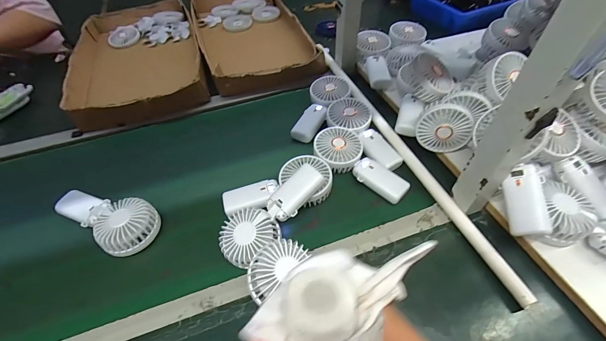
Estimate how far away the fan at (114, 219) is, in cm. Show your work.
Edge pixels: (71, 190), (143, 249)
Real size ~ 15.1 cm
Size in the image = sqrt((143 - 71)**2 + (249 - 190)**2) = 93 px
Focal length ~ 300 px
Distance = focal length * real size / size in the image = 300 * 15.1 / 93 = 48.7 cm
